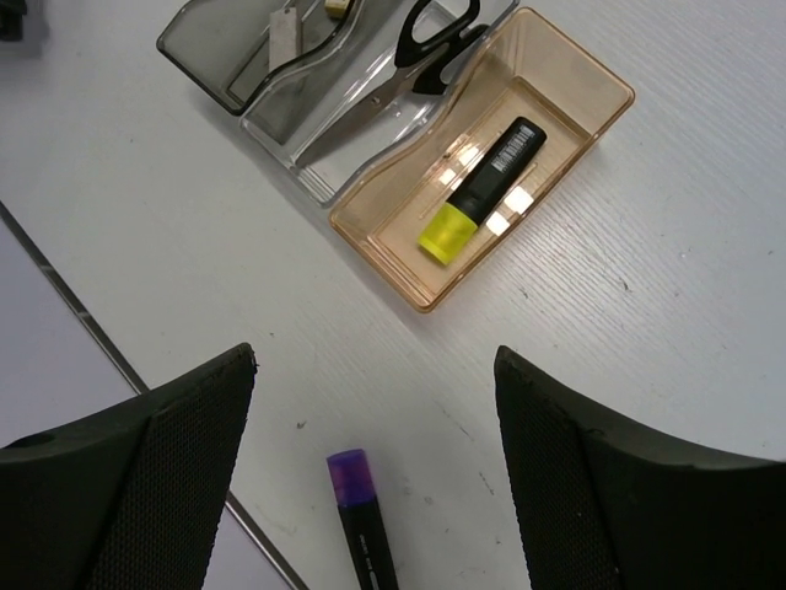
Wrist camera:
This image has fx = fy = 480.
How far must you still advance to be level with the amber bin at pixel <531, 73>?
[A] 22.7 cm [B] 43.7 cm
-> A
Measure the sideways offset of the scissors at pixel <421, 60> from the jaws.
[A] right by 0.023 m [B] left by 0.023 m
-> A
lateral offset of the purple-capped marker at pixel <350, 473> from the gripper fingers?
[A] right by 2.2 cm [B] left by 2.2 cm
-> B
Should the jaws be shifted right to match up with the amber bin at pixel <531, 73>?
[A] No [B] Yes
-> B
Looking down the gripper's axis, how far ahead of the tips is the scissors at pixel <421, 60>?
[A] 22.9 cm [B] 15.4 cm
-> A
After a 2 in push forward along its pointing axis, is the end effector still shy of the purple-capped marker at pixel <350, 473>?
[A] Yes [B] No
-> B
